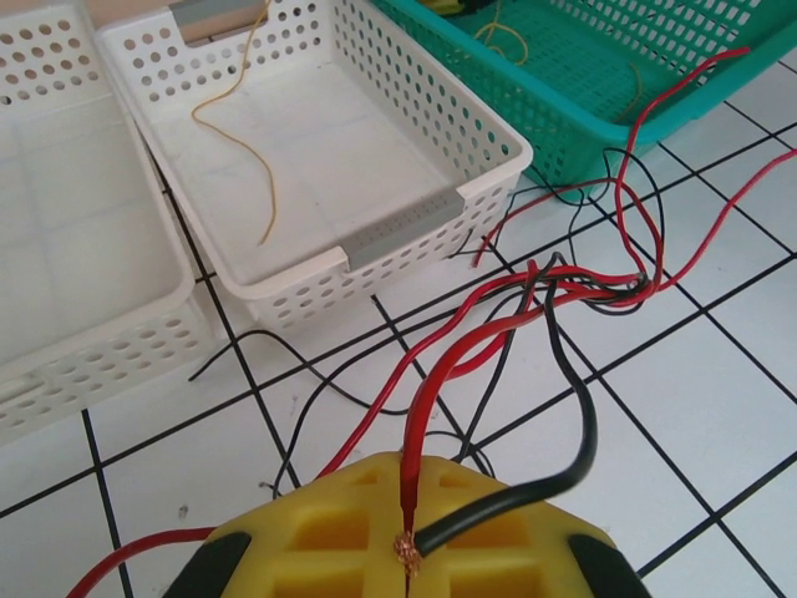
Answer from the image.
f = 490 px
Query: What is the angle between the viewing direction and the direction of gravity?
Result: 32°
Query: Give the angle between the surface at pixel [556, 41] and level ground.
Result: 2°
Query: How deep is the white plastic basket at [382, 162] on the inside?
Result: 7.9 centimeters
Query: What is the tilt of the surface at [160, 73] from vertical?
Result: 6°
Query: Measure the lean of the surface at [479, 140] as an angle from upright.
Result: 1°
